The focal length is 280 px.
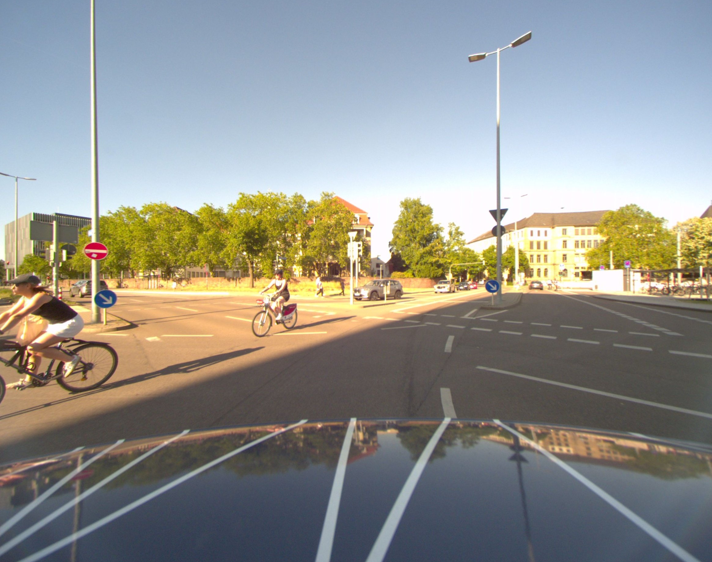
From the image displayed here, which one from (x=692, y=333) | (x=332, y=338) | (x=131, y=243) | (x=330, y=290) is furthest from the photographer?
(x=131, y=243)

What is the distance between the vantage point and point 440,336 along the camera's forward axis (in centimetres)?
753

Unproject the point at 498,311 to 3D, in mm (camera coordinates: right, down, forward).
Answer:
(5996, 1279, 11718)

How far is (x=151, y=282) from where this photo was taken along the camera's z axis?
198 feet

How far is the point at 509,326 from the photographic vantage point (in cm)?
895

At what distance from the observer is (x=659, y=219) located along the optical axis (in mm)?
67075

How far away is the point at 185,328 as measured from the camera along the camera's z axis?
30.5ft

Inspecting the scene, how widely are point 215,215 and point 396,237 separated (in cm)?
4364

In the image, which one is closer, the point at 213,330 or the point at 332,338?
the point at 332,338

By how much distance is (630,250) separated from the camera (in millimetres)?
68118

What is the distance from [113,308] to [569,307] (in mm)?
20026

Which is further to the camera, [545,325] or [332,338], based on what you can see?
[545,325]

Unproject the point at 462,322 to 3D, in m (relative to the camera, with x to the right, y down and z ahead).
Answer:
(3.69, 1.43, 9.65)

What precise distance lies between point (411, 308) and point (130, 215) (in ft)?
216

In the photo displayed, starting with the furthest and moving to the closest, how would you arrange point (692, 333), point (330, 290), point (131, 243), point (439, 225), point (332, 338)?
1. point (439, 225)
2. point (131, 243)
3. point (330, 290)
4. point (692, 333)
5. point (332, 338)

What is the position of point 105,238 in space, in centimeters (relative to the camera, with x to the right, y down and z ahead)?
(-5451, -927, 6009)

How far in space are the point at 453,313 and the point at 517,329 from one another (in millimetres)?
3727

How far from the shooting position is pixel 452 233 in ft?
217

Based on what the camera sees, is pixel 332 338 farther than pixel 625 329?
No

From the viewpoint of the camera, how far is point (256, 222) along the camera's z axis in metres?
35.3

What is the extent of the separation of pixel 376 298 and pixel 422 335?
12.3 m

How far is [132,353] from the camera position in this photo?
6.25 m

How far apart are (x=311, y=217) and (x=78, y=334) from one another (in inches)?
2057
